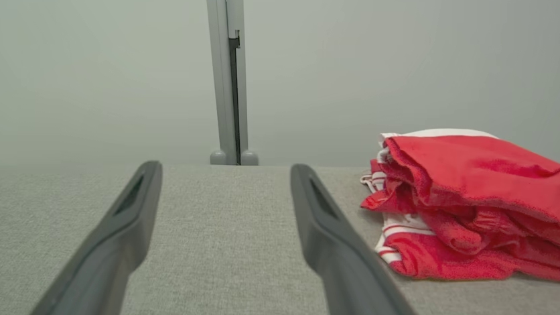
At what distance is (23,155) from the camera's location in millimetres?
758

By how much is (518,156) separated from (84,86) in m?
0.753

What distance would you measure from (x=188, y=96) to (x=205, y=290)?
51.4cm

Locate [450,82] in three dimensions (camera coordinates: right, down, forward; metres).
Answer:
(0.321, -0.144, 0.670)

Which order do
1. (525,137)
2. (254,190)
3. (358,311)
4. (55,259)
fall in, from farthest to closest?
(525,137) > (254,190) > (55,259) > (358,311)

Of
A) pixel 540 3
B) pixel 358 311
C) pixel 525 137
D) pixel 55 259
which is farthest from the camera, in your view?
pixel 525 137

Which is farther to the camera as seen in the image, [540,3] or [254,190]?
[540,3]

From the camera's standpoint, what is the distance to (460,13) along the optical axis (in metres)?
0.613

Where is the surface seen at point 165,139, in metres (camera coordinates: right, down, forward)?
(-0.265, -0.044, 0.732)

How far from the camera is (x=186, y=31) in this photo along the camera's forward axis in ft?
2.044

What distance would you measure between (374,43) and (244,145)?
32.9cm

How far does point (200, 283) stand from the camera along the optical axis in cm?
25.6

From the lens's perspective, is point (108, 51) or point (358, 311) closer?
point (358, 311)

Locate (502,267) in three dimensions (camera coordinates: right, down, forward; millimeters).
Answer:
(171, 86, 278)

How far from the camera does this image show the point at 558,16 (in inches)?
24.10

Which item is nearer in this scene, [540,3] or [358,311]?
[358,311]

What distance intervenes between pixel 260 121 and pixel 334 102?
0.158 meters

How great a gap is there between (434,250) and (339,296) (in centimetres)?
24.4

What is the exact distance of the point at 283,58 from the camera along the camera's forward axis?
0.650 meters

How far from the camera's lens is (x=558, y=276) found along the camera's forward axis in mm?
276

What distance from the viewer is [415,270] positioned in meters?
0.269

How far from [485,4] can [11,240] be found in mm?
775

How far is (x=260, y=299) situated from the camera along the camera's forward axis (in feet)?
0.805
